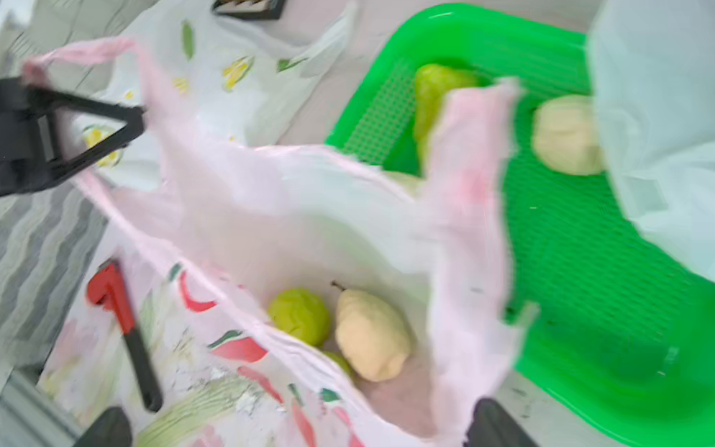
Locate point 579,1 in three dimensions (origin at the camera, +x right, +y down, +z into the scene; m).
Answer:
(0.250, -0.239, 0.563)

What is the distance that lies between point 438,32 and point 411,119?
9.9 cm

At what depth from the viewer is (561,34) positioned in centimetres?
45.5

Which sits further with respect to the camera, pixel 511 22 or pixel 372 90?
pixel 372 90

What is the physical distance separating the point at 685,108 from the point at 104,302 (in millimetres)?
700

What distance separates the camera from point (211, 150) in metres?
0.358

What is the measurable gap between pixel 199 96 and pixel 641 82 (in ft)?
1.751

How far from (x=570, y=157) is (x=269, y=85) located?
1.196ft

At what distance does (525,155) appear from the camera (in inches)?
20.97

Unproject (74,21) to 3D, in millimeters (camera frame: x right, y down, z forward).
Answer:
(-433, -286, 657)

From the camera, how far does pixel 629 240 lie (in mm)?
484

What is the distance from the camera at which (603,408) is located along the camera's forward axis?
38.2 centimetres

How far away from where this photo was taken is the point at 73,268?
769 millimetres

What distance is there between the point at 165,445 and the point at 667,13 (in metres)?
0.656

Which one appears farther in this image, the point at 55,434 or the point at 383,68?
the point at 55,434

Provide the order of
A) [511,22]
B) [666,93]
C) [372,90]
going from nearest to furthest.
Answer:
[666,93] < [511,22] < [372,90]

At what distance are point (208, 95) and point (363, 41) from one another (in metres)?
0.233

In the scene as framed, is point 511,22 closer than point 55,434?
Yes

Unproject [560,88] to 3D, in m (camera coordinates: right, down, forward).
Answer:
(0.199, -0.129, 0.501)

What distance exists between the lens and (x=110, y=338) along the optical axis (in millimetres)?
671

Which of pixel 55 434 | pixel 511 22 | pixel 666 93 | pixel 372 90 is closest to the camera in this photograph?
pixel 666 93

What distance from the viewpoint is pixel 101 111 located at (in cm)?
31.9

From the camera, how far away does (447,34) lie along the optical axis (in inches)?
20.58
